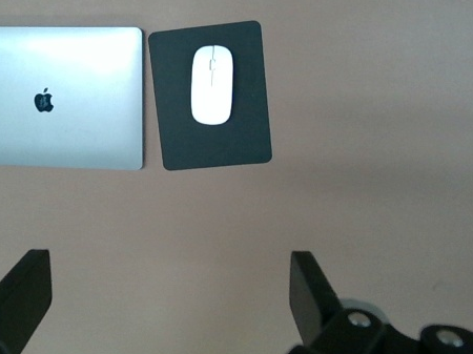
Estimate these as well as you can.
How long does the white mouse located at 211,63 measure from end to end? 11.3 cm.
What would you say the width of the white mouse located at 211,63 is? 5.8 cm.
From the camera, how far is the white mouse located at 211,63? 57.5 cm.
